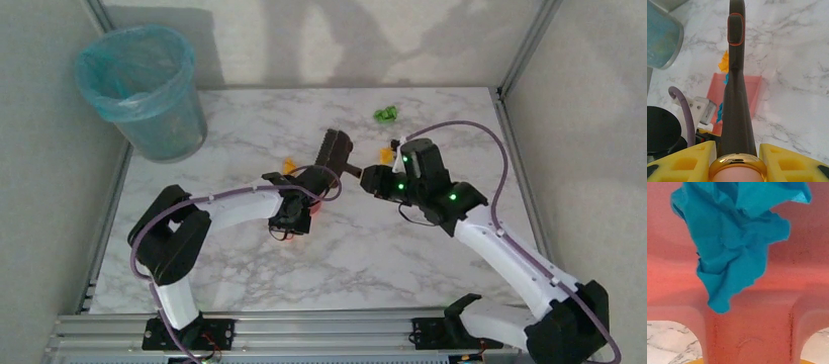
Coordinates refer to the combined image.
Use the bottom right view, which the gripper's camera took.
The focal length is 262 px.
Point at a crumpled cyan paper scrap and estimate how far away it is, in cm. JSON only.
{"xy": [735, 220], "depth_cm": 6.5}
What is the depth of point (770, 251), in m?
0.093
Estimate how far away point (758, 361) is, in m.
0.073
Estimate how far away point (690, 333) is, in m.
0.107
